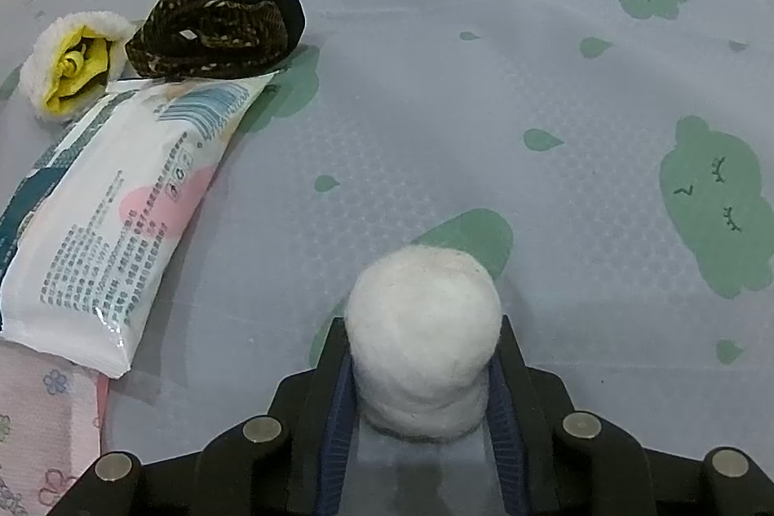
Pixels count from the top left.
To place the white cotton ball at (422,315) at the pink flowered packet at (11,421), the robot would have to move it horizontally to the left in the image.
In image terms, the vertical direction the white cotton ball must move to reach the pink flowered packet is down.
